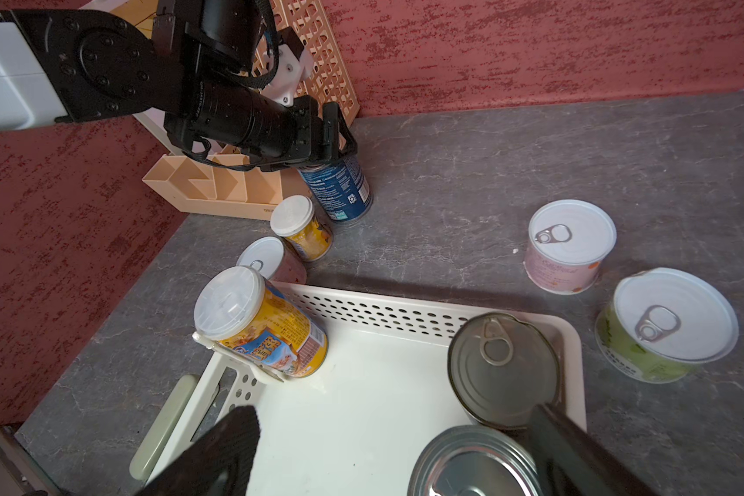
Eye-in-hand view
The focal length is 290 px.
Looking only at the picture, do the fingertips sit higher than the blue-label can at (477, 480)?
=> yes
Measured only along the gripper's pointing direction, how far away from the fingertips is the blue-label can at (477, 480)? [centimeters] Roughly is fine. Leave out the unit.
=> 4
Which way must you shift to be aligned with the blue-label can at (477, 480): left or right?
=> right
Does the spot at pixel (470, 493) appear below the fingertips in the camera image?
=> yes
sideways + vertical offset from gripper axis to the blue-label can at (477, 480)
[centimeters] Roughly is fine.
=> right: 5, then down: 10
